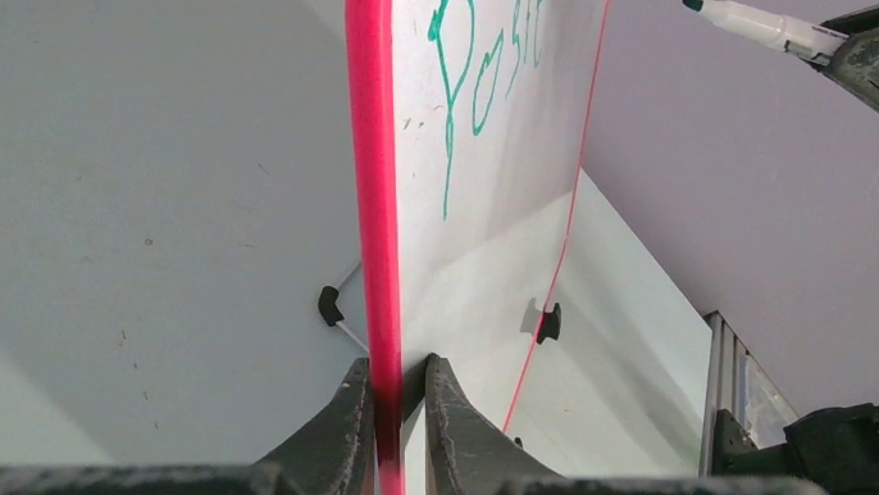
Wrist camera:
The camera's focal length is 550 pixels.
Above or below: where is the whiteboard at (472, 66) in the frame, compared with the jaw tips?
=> Above
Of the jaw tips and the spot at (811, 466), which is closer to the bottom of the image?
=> The spot at (811, 466)
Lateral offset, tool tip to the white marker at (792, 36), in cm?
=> 13.4 centimetres to the right
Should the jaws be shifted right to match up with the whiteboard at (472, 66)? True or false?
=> True
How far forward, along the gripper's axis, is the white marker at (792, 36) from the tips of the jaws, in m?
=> 0.110 metres
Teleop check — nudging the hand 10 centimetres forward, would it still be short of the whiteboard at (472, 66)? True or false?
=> False
